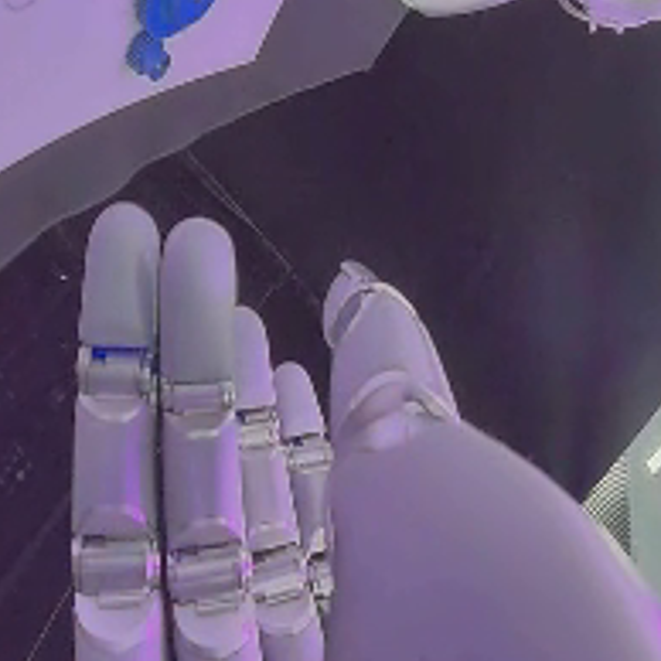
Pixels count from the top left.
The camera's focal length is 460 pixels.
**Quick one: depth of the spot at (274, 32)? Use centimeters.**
About 41.0 centimeters.

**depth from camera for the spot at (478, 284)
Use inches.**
About 46.2 inches.

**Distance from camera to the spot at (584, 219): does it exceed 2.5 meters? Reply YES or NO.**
NO.

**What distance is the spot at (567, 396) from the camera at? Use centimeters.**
About 120.5 centimeters.

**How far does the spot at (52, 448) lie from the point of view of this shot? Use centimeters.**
About 67.1 centimeters.

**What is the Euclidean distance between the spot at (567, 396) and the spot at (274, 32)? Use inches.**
About 45.0 inches.

